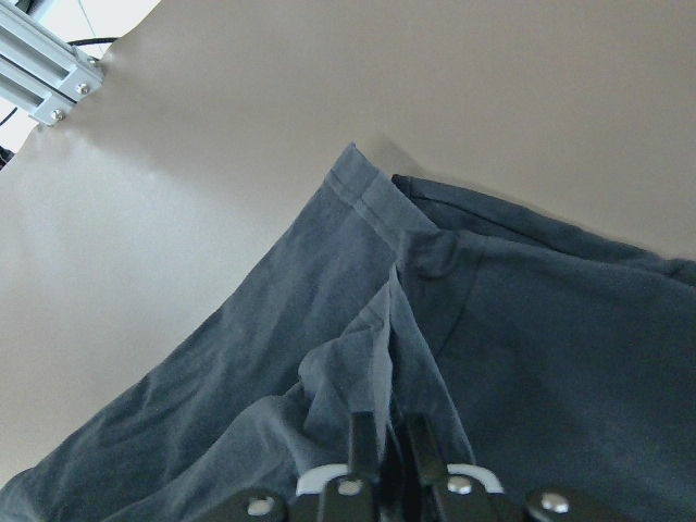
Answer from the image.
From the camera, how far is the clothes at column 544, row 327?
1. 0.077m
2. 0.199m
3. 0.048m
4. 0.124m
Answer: 2
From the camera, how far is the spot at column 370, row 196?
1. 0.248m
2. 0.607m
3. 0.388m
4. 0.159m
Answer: 1
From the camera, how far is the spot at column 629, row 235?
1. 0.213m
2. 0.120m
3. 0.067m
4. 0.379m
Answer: 1
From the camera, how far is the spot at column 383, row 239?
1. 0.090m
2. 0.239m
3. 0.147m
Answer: 2
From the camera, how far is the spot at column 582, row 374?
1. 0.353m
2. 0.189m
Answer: 2
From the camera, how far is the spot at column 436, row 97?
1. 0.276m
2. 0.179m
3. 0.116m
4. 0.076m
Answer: 1
